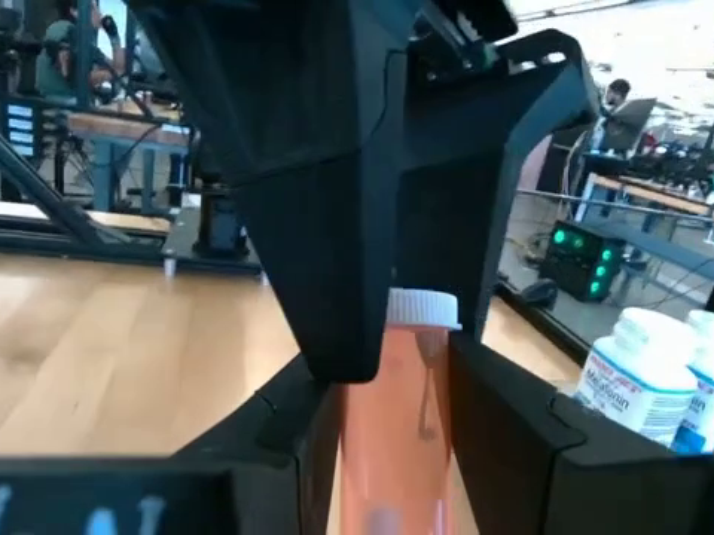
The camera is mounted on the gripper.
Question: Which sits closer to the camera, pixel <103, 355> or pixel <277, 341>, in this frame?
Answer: pixel <103, 355>

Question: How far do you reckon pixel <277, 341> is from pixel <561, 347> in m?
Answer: 0.302m

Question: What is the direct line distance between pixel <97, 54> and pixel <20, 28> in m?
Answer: 0.366m

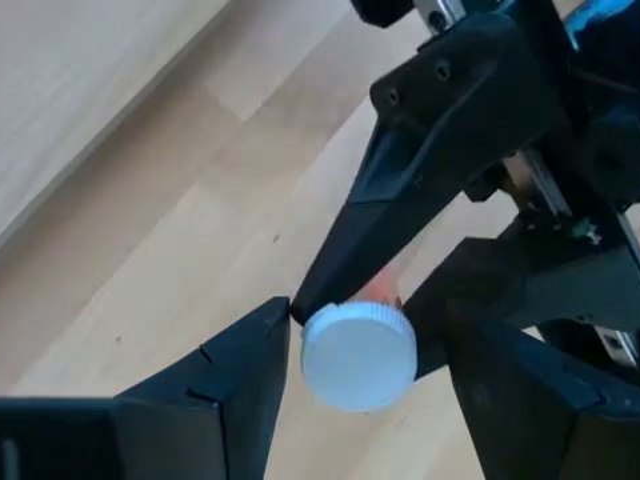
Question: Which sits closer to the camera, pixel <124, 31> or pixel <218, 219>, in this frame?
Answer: pixel <124, 31>

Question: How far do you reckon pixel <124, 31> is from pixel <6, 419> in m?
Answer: 0.238m

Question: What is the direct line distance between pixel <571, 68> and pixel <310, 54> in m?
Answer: 0.221m

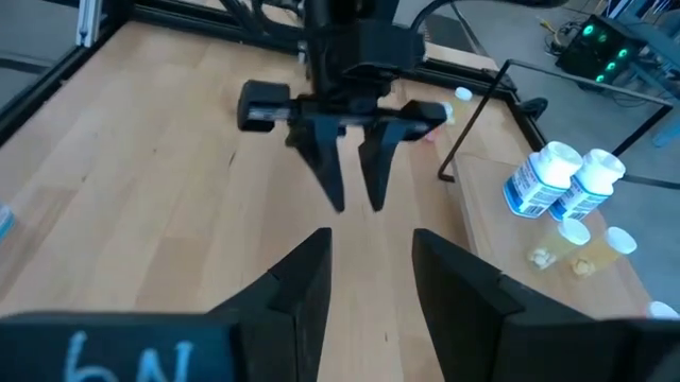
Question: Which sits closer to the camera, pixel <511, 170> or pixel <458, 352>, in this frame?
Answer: pixel <458, 352>

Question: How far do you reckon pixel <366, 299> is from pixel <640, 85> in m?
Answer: 4.113m

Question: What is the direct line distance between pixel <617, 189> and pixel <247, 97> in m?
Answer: 2.617m

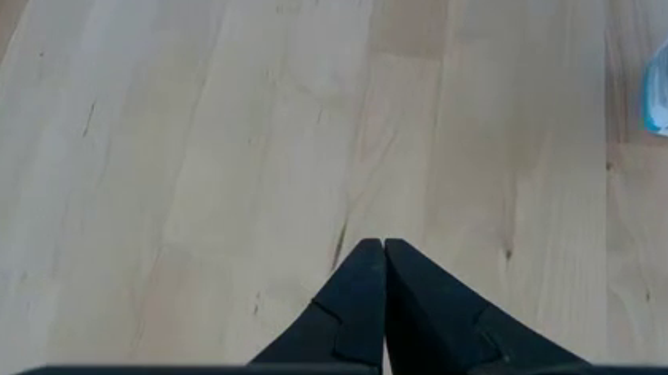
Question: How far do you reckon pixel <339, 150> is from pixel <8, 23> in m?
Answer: 0.242m

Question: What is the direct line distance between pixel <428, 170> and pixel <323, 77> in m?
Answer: 0.087m

